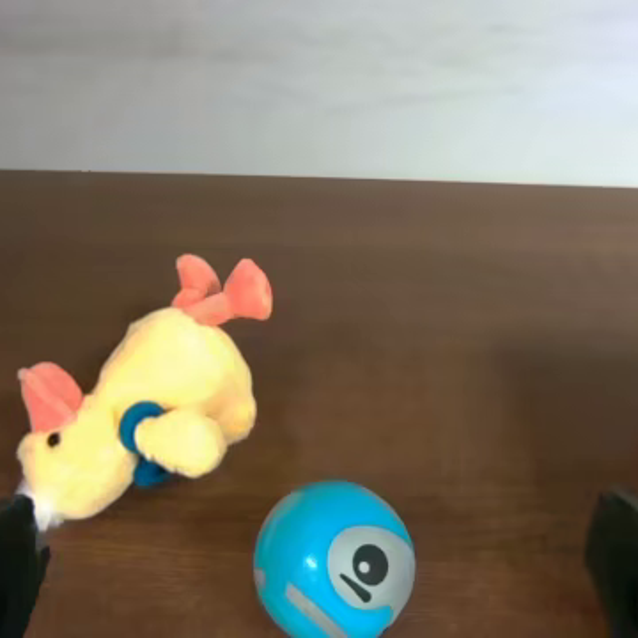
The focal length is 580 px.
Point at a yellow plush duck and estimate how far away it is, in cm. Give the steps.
Location: (167, 410)
Edge pixels: (23, 486), (270, 311)
Size in the image = √((270 - 23)² + (486 - 311)²) = 303 px
True size ≈ 13.2 cm
Distance = focal length × true size / size in the image = 580 × 13.2 / 303 = 25.3 cm
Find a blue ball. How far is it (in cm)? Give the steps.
Location: (332, 566)
Edge pixels: (254, 560), (413, 560)
Size in the image = 413 - 254 = 159 px
True size ≈ 5.5 cm
Distance = focal length × true size / size in the image = 580 × 5.5 / 159 = 20.1 cm
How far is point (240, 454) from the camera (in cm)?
29.4
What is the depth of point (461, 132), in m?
0.570
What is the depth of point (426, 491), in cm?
27.8
